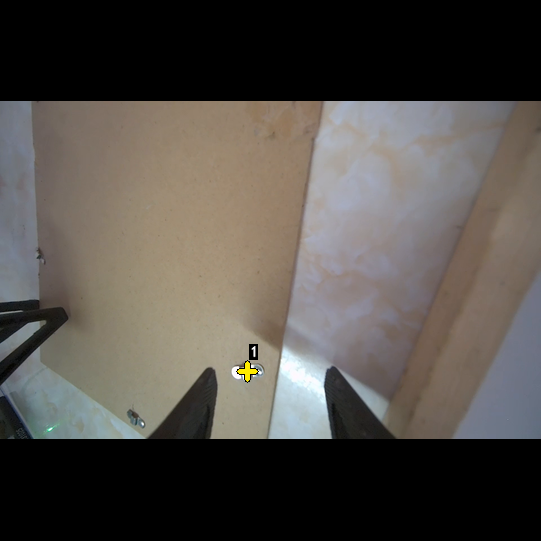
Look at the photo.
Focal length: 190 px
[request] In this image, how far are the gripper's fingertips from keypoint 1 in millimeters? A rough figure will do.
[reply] 36 mm
